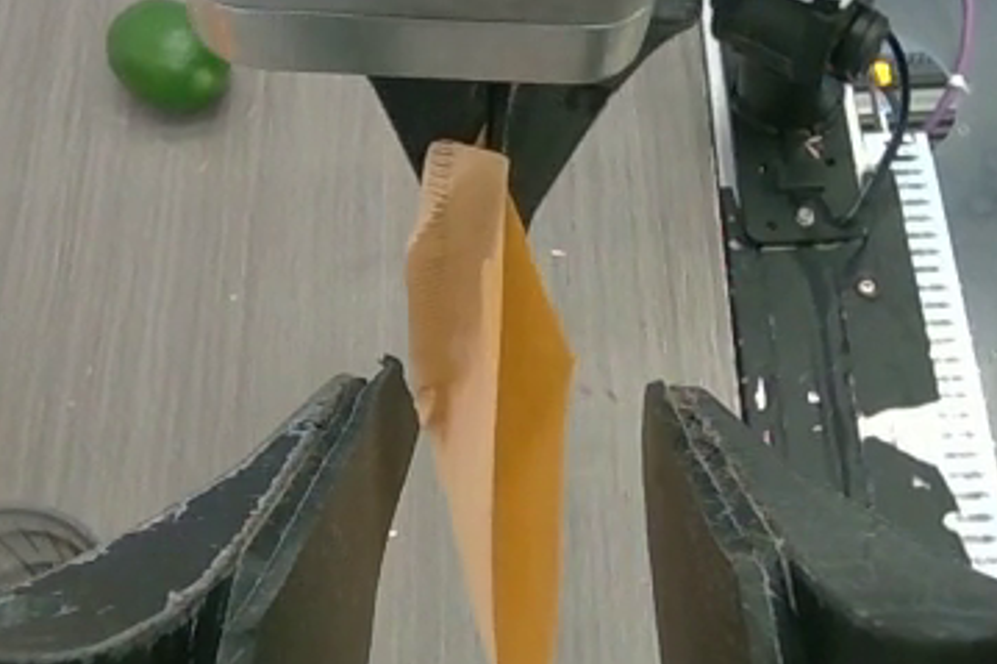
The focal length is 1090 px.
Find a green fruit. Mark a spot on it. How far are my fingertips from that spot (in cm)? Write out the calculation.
Where the fingertips would meet: at (519, 403), depth ≈ 14.9 cm
Green fruit: at (162, 62), depth ≈ 66.1 cm
Ahead = object depth − fingertip depth = 66.1 − 14.9 = 51.2 cm
Right of the fingertips ≈ -22.8 cm
Down from the fingertips ≈ -14.4 cm
Distance = √(ahead² + right² + down²) = √(51.2² + (-22.8)² + (-14.4)²) = 57.9 cm
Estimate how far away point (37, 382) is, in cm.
62.9
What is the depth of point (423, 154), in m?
0.20
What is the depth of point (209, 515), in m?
0.10
